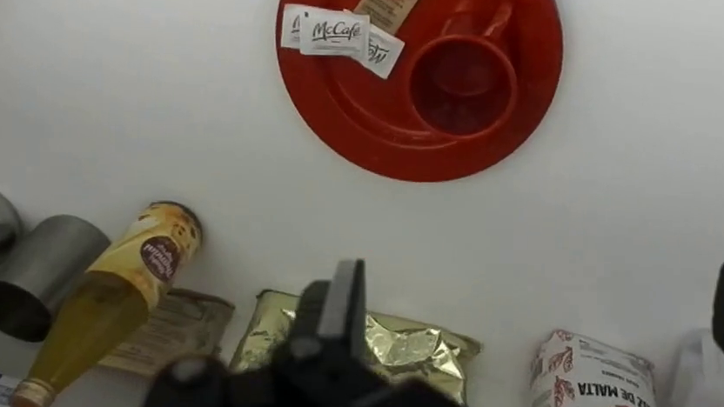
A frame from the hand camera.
Guess how far the plate at x=420, y=158 is from the lens. A rough figure will do. If it isn't there, say N/A.
64 cm.

Between the spot at pixel x=428, y=176 and the cup at x=463, y=88, what's the distance? A rough figure will do. If it isn't there, say N/A.
10 cm.

So how far away from us is the spot at pixel x=63, y=336 in this picture? A rough figure will do.
64 cm.

Pick the farther one: the spot at pixel x=10, y=192 or the spot at pixel x=591, y=342.
The spot at pixel x=10, y=192.

